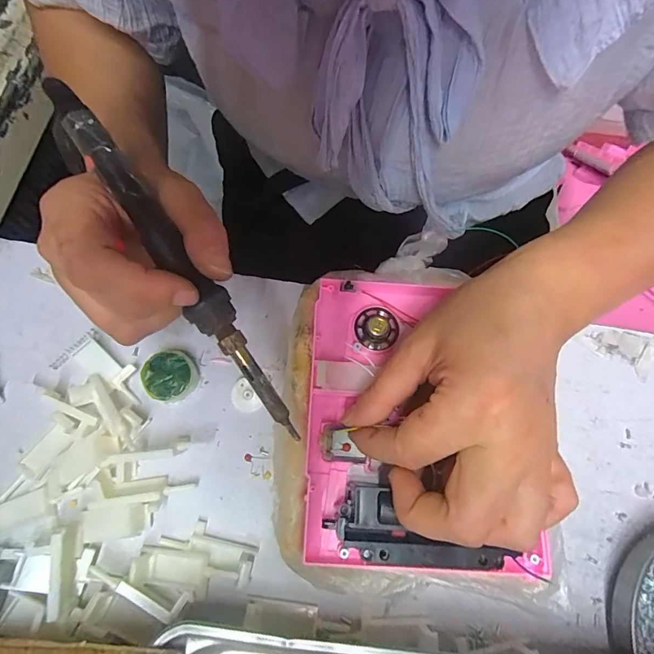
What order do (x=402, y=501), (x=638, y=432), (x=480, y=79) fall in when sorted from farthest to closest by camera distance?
(x=638, y=432), (x=480, y=79), (x=402, y=501)

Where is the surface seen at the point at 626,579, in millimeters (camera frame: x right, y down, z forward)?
(182, 153, 244)

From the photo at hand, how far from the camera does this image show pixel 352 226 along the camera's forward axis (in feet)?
1.245

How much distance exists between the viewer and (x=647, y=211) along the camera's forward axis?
216mm

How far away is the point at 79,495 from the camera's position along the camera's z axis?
24.8cm

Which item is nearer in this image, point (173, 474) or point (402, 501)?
point (402, 501)

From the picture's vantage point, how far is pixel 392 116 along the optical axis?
0.228 meters

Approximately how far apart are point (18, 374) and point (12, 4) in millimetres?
355

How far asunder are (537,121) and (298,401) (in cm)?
21.0

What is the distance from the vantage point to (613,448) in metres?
0.277

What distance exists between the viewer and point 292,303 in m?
0.298

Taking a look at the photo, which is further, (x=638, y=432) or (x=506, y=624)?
(x=638, y=432)

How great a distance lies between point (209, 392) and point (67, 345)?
10.6 centimetres

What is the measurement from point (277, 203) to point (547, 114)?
22.4 cm

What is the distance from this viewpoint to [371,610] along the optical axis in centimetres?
23.6

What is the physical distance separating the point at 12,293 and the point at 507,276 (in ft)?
1.096

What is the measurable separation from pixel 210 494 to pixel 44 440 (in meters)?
0.112

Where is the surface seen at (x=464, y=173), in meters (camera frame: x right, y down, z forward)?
(0.090, -0.100, 0.258)

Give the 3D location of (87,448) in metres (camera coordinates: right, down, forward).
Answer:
(-0.146, 0.074, 0.243)

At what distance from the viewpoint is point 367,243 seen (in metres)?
0.384

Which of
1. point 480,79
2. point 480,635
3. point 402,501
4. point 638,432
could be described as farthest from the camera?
point 638,432

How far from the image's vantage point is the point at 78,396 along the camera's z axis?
0.254 meters

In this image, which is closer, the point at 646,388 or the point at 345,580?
the point at 345,580
